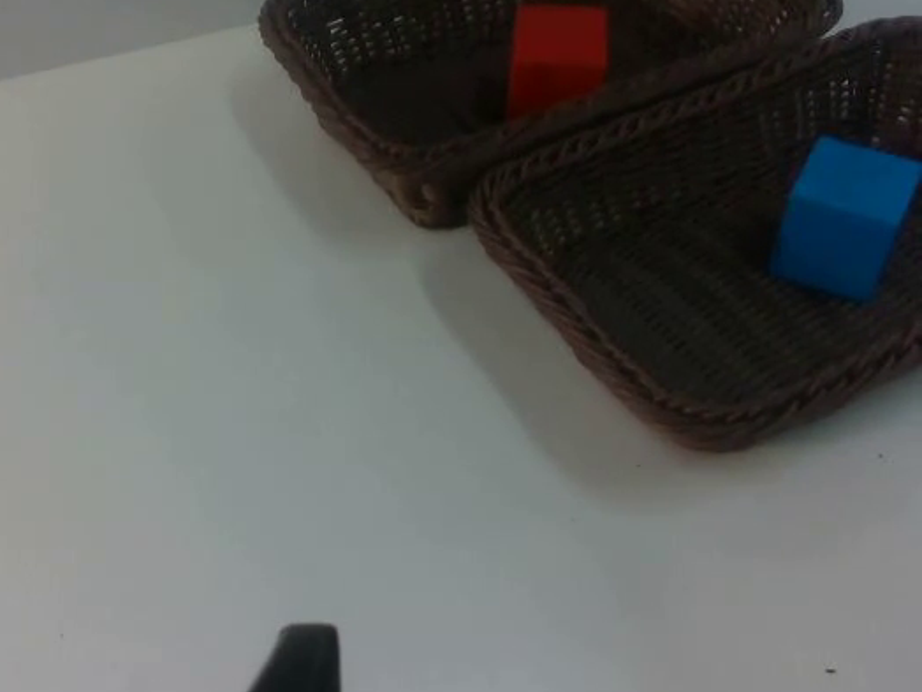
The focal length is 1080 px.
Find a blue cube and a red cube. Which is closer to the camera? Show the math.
Blue cube: pixel (848, 199), depth ≈ 49.3 cm
Red cube: pixel (560, 55), depth ≈ 58.0 cm
Depths: 49.3 < 58.0
Closer to the camera: blue cube
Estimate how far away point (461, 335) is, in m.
0.545
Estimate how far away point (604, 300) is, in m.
0.532
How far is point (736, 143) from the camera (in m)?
0.567
